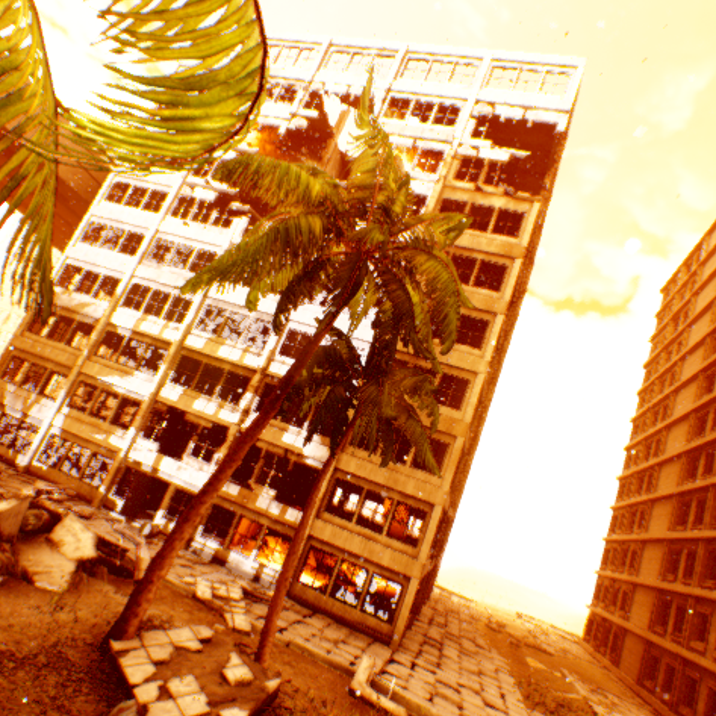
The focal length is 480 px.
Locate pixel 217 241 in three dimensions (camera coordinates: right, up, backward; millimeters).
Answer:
(-7799, 6421, -26959)

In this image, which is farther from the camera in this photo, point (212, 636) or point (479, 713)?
point (479, 713)

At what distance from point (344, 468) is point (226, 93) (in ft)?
65.4

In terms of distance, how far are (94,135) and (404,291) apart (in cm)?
959

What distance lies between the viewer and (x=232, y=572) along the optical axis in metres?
20.3

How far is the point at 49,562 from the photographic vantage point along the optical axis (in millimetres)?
11450

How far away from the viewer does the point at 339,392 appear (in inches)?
442

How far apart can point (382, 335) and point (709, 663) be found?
2292 centimetres

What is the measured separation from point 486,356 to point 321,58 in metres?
21.6

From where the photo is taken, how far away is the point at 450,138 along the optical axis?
26291mm

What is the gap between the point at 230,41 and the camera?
2.05m

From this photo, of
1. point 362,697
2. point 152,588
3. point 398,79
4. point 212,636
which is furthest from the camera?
point 398,79

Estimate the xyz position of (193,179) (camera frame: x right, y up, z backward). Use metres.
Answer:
(-9.84, 10.60, -29.14)

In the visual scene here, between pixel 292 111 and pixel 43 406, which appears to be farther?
pixel 292 111

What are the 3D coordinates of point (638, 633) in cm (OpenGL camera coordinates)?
(1786, -1760, -3041)

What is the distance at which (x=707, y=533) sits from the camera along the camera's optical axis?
2575 cm

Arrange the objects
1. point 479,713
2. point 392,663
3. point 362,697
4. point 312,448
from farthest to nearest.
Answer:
point 312,448
point 392,663
point 479,713
point 362,697

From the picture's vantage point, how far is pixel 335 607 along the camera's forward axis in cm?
1925

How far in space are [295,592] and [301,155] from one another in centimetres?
2879

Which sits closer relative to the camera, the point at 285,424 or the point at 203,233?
the point at 285,424

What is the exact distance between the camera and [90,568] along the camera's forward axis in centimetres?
1235

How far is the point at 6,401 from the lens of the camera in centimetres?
2590

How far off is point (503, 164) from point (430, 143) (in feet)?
13.5
